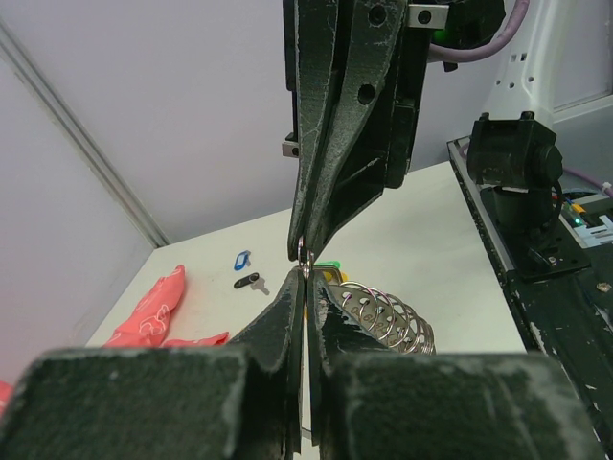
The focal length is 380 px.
is pixel x=381, y=184 behind pixel x=34, y=431 depth-wise
Write 1 for yes and 0 for no. Answer: 1
With pixel x=589, y=409 as zero, what's the depth of pixel x=582, y=119? Tell me briefly. Answer: My estimate is 332 mm.
At what distance from the camera does pixel x=40, y=172 appear? Tell me briefly. Answer: That's 714 mm.
I'm trying to tell which is farther from the camera, pixel x=308, y=234 or pixel x=336, y=344. Tell me briefly. Answer: Probably pixel x=308, y=234.
